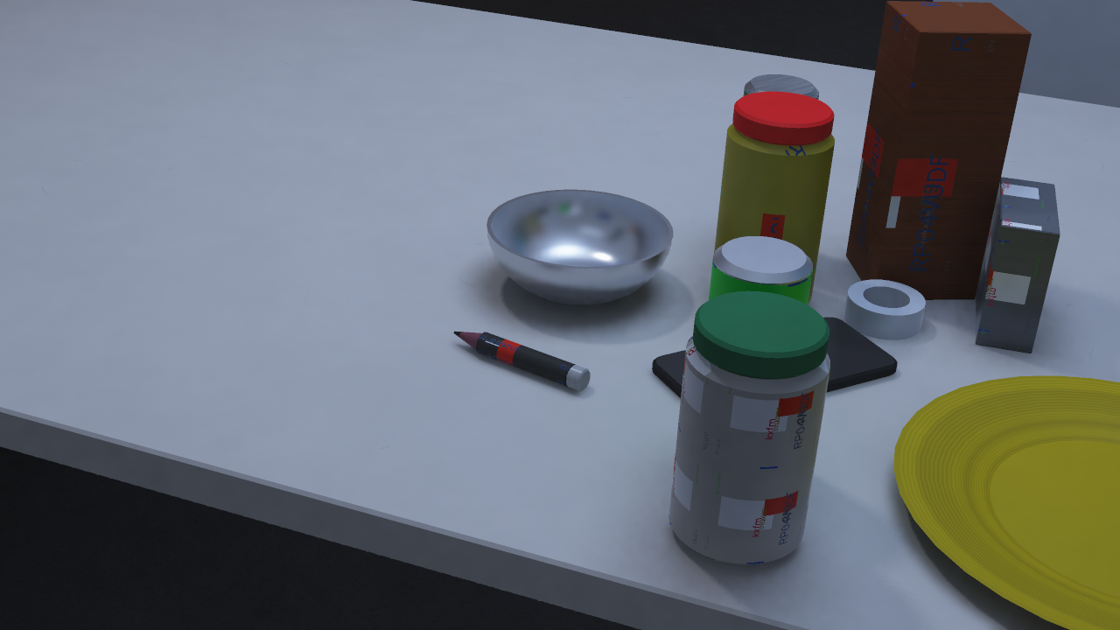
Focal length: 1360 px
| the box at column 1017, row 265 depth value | 88.8 cm |
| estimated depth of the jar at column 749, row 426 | 65.6 cm |
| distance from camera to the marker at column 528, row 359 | 85.6 cm |
